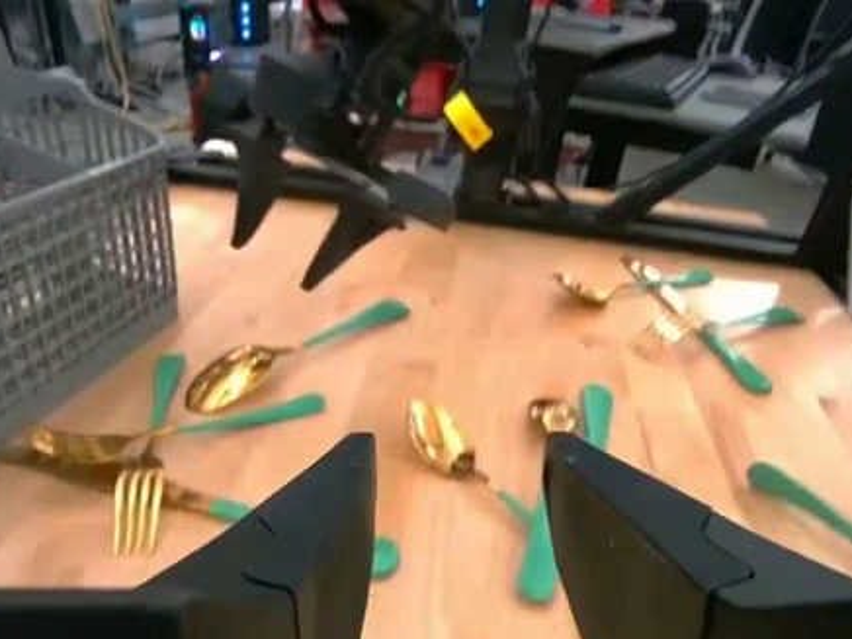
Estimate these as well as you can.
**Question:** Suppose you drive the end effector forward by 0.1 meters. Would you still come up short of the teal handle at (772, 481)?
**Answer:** yes

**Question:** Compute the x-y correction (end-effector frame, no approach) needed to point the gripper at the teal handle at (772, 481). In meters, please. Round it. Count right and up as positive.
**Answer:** 0.20, -0.13

